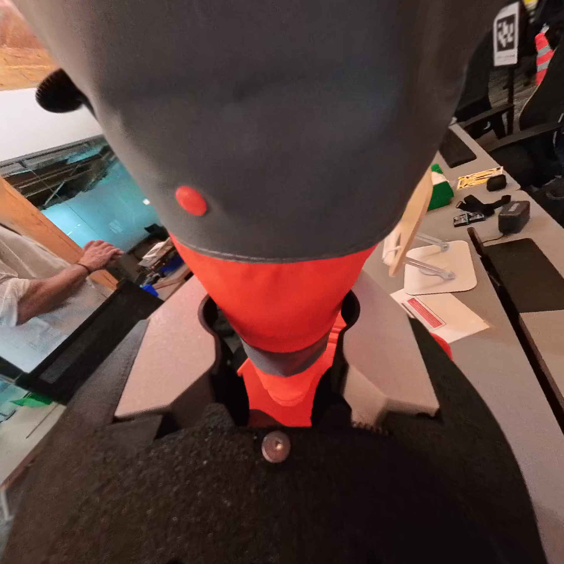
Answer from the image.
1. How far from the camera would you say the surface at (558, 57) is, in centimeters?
about 87 centimeters
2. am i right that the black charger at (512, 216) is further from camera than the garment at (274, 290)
yep
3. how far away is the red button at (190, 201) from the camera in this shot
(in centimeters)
about 6 centimeters
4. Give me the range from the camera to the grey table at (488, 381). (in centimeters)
about 43 centimeters
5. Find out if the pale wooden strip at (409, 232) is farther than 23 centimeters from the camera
yep
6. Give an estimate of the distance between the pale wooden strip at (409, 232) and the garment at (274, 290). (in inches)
about 20 inches
